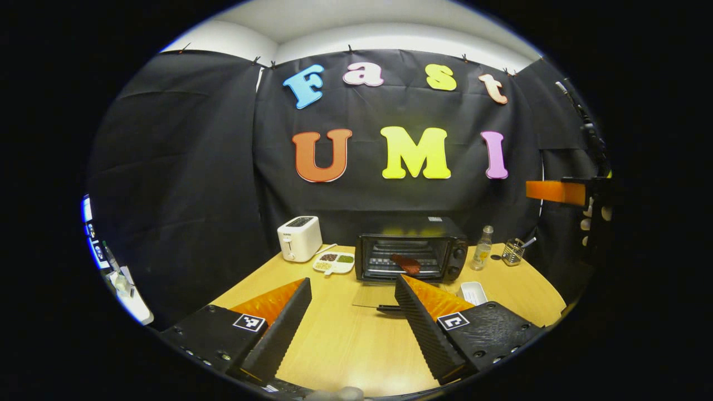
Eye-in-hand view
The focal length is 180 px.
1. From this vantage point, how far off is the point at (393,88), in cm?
Approx. 71.2 centimeters
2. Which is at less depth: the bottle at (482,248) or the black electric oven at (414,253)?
The bottle
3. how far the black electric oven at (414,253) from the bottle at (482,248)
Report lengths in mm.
Approx. 249 millimeters
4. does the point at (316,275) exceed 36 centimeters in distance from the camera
Yep
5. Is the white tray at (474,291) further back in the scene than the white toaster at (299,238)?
Nope
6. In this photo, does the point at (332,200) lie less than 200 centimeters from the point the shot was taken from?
Yep
